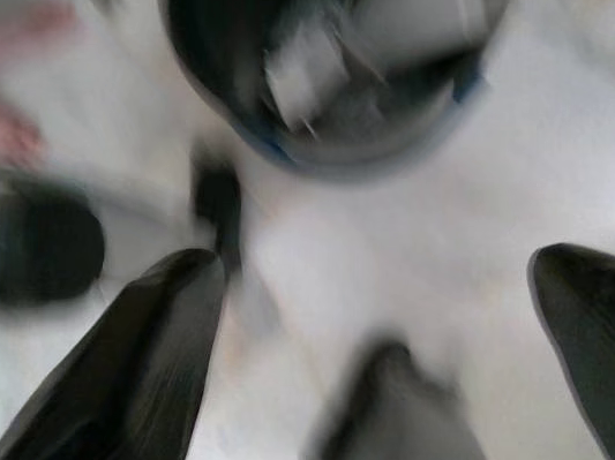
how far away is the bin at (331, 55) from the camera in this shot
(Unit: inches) 20.5 in
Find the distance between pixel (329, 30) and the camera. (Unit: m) 0.518 m
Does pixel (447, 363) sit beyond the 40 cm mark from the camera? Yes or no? Yes
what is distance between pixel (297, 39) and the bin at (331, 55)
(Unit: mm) 46 mm
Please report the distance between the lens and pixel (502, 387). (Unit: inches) 25.0 in
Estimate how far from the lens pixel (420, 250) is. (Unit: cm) 64.1 cm
